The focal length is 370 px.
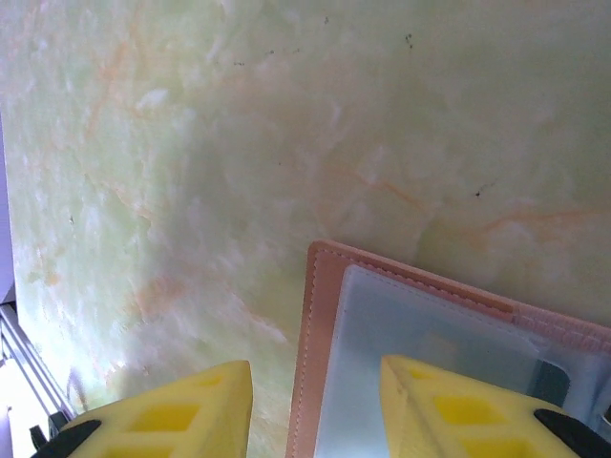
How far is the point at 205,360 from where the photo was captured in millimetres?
176

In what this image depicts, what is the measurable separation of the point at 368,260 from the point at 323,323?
2.8cm

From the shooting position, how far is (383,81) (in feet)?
0.332

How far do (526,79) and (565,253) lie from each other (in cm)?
3.8

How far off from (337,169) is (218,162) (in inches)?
2.35

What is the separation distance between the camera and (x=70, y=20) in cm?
23.1

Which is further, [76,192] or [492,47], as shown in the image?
[76,192]

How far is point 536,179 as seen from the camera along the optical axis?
0.081 meters

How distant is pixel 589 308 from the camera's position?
7.7cm

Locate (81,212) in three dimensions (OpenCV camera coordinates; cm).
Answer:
(-15.8, -1.2, 25.8)

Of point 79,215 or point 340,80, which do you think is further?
point 79,215

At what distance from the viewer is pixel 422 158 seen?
0.317 ft

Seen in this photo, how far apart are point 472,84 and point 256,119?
7.5cm

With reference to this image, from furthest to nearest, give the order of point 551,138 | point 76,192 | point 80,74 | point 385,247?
1. point 76,192
2. point 80,74
3. point 385,247
4. point 551,138

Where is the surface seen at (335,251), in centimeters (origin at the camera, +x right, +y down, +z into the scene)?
(0.8, 0.7, 11.5)

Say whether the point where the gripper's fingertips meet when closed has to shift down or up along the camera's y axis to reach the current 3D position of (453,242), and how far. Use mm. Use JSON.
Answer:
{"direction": "up", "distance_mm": 33}

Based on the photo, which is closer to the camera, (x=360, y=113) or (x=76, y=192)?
(x=360, y=113)

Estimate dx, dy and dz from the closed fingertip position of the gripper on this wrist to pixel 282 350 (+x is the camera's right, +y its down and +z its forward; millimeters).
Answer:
(-12, 9, 47)

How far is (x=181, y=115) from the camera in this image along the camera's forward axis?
165mm

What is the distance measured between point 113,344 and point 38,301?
0.176 meters

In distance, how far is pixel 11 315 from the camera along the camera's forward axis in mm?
461

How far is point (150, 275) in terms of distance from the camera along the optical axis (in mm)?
202

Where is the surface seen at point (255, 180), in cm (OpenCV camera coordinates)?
(-2.0, -1.8, 13.9)

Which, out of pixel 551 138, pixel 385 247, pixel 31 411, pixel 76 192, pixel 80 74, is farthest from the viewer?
pixel 31 411

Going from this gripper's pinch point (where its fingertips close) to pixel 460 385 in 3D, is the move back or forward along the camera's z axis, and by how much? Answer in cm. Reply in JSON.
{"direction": "back", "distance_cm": 1.9}

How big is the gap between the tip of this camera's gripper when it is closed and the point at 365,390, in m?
0.027

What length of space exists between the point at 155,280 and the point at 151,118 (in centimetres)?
8.4
